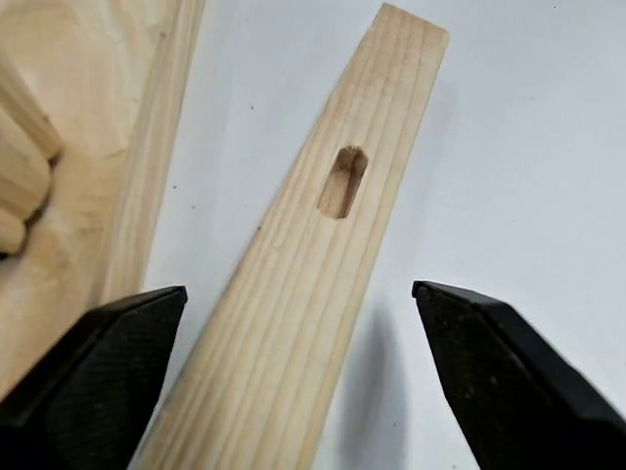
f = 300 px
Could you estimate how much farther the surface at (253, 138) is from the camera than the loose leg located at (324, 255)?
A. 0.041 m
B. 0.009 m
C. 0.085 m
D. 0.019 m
A
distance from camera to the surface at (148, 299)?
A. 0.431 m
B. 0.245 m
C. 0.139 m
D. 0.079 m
D
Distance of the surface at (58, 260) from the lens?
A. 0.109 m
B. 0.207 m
A
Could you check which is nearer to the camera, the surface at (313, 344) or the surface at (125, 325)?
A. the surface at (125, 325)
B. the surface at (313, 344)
A
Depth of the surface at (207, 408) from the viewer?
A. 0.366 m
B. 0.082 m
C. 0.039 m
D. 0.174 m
B
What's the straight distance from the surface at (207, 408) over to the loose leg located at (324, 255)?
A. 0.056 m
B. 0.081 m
A
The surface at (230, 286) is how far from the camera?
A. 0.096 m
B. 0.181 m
A
